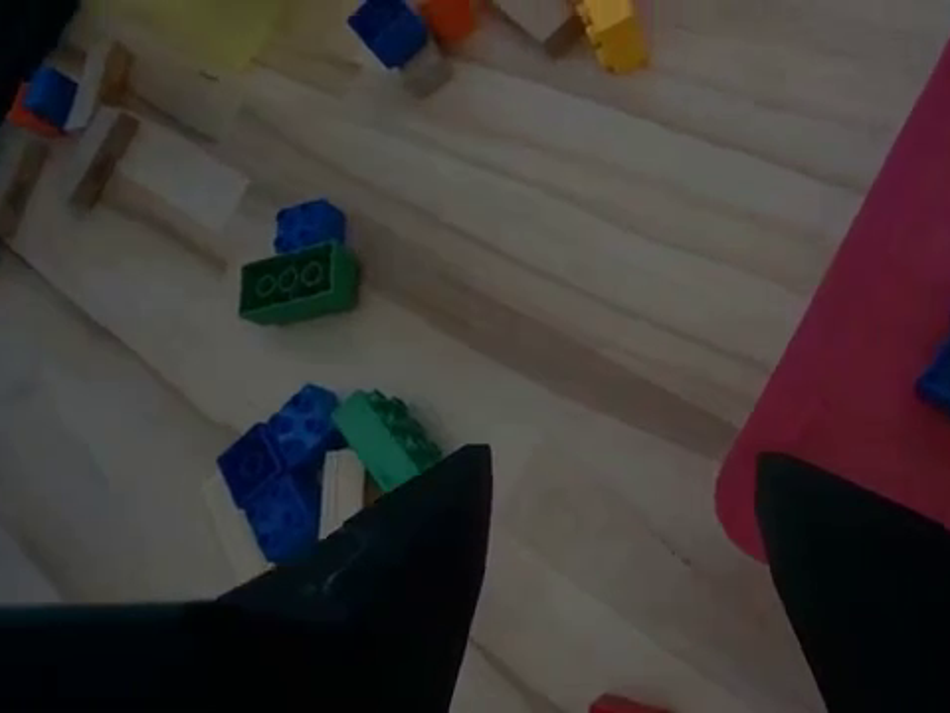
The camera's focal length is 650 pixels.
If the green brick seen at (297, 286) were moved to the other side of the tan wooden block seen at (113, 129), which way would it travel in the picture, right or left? Left
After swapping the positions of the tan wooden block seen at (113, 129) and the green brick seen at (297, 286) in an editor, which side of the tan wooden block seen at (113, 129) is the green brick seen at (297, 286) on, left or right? Left
